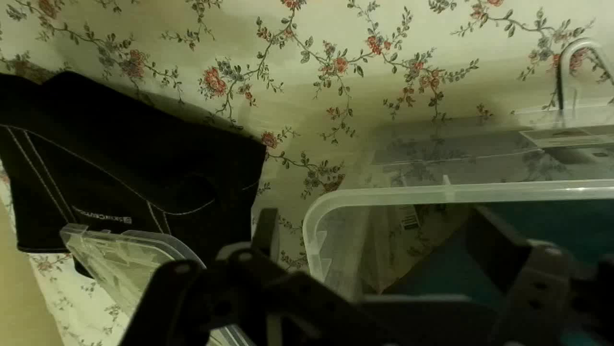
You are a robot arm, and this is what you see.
Question: Is the camera more than 20 centimeters away from the pale-stitched black fabric case at (120, 182)? Write 1 for yes and 0 for no.
Answer: 1

Question: In terms of distance from the camera, does the point at (141, 181) exceed the point at (420, 228)? Write 1 for yes and 0 for no.
Answer: 0

Question: Checking: how far is the point at (143, 74) from my camera right now? Tell me briefly.
Answer: From where the picture was taken, the point at (143, 74) is about 50.8 centimeters away.

